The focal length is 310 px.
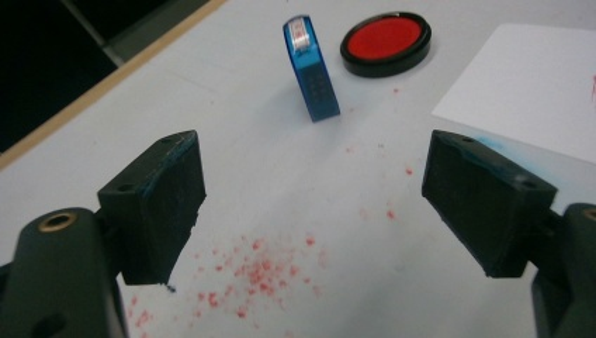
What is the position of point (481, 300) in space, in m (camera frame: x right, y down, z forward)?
(0.077, 0.055, 0.128)

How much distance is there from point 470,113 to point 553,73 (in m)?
0.055

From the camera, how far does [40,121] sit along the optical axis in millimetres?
1368

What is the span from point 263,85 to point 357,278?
18.8 cm

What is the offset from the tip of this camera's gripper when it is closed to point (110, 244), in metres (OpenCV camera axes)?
(-0.047, 0.021, -0.040)

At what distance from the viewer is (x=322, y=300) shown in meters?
0.148

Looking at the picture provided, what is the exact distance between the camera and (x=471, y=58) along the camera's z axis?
21.4 cm

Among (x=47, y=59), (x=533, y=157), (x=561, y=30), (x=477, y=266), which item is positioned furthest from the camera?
(x=47, y=59)

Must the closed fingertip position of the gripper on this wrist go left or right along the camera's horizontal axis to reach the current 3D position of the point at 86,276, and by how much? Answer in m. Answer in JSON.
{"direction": "left", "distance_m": 0.042}

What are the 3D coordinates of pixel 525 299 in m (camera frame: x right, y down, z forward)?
(0.093, 0.053, 0.124)

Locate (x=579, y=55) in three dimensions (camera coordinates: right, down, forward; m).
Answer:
(0.173, -0.070, 0.187)

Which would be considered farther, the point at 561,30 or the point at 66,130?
the point at 66,130

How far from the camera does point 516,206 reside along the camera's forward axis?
7.1cm

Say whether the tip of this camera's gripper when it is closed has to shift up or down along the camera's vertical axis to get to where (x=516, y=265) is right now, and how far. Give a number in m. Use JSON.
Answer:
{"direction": "down", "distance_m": 0.029}

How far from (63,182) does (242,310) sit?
23.1cm

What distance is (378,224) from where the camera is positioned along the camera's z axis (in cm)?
16.2

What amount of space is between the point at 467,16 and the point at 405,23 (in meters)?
0.051

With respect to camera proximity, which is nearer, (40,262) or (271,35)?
(40,262)

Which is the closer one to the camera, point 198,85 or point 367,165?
point 367,165

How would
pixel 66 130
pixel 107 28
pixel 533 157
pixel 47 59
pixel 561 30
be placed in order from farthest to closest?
pixel 107 28 > pixel 47 59 > pixel 66 130 > pixel 561 30 > pixel 533 157

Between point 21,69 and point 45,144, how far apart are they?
1.318 metres

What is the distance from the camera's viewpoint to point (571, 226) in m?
0.065

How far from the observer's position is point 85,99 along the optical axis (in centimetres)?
42.4

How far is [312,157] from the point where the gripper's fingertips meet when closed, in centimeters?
9.7

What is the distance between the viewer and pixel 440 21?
249mm

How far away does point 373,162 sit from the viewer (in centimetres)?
18.7

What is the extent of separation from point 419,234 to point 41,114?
5.693ft
